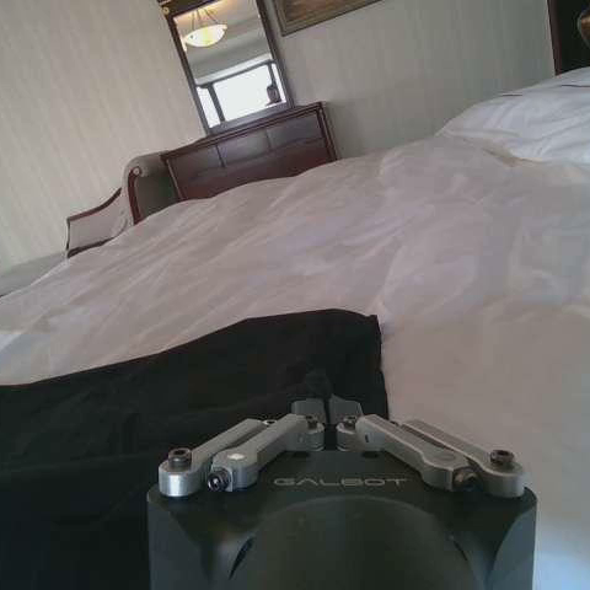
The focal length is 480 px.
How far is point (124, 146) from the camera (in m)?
3.764
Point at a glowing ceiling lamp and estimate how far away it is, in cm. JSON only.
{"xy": [203, 36], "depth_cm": 339.9}
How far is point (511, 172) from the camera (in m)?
0.793
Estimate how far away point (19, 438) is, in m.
0.418
